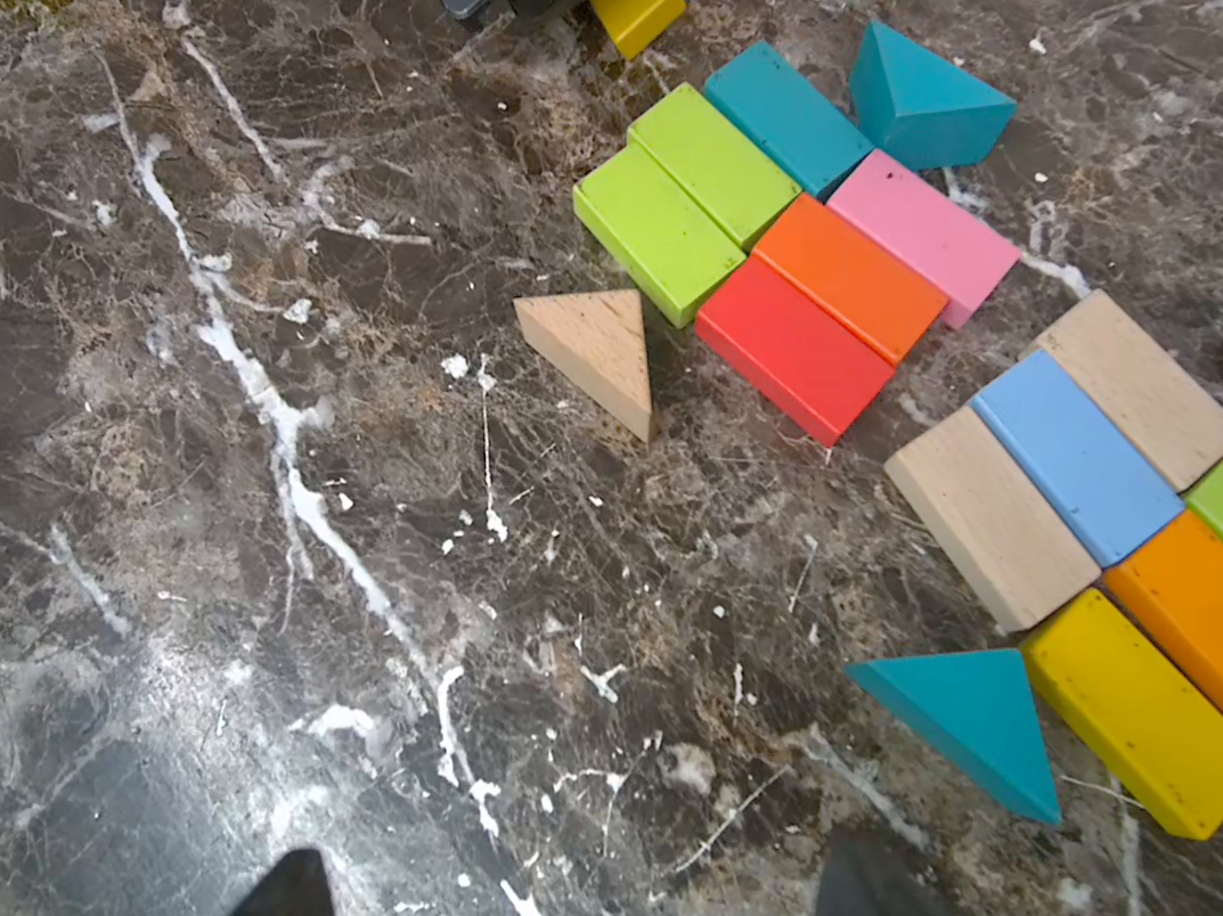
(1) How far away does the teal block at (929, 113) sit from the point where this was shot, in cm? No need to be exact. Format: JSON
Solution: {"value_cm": 26}
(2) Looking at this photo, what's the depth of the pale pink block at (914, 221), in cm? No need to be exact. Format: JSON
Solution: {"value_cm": 26}
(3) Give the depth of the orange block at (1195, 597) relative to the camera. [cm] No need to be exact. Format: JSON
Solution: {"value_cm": 22}
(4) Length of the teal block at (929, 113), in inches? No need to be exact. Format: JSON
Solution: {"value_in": 2}
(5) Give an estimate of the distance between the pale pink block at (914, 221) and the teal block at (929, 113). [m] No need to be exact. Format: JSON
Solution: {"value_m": 0.03}
